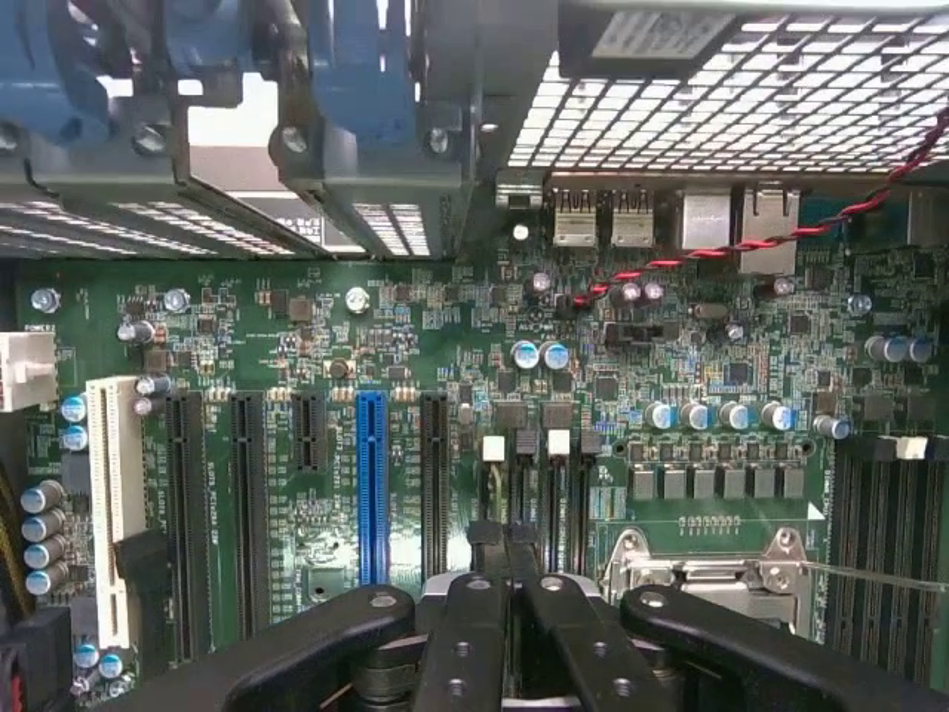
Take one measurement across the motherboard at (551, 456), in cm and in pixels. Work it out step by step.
True size: about 26.5 cm
Opposite edges: (61, 482), (844, 441)
Size in the image = sqrt((844 - 61)^2 + (482 - 441)^2) = 784 px
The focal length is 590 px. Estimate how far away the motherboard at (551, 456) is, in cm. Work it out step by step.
Distance from the camera = focal length * true size / size in the image = 590 * 26.5 / 784 = 19.9 cm
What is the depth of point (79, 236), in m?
0.14
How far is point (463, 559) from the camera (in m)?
0.20
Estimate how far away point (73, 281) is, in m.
0.19
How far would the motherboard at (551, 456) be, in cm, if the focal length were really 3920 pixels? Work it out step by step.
Distance from the camera = focal length * true size / size in the image = 3920 * 26.5 / 784 = 132.5 cm
